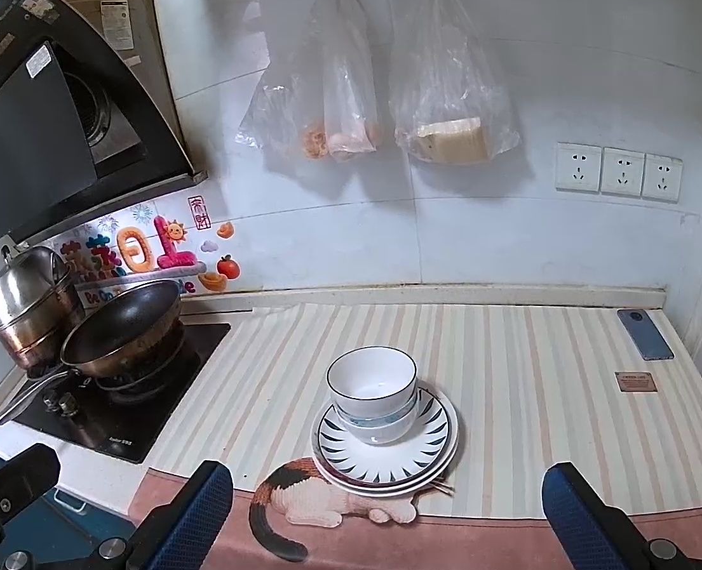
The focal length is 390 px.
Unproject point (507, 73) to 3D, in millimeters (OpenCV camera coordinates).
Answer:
(245, -368, 551)

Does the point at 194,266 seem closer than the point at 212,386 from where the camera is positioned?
No

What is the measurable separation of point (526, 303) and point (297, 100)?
1.929 feet

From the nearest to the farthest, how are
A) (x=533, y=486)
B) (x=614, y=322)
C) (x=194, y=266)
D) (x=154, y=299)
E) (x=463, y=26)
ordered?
(x=533, y=486)
(x=463, y=26)
(x=614, y=322)
(x=154, y=299)
(x=194, y=266)

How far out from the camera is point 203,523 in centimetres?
8.5

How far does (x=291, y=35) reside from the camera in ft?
1.955

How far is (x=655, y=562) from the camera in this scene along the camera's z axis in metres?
0.047

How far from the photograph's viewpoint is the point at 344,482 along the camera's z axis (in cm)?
43.8

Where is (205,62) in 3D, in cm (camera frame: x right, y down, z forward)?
(-29.1, -45.1, 64.8)

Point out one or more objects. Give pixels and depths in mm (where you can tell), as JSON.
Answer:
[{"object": "black wok", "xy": [126, 324], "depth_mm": 820}, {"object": "steel steamer pot", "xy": [30, 304]}, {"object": "phone", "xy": [645, 334], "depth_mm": 605}]

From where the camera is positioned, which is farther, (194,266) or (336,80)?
(194,266)

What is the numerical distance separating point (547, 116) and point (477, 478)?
593mm

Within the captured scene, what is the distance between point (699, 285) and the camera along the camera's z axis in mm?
563

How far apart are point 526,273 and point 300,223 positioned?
47.0cm

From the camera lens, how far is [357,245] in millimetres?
803

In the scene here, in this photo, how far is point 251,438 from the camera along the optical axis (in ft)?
1.903

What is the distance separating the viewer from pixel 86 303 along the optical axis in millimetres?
1112

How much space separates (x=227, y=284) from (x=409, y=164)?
521 mm
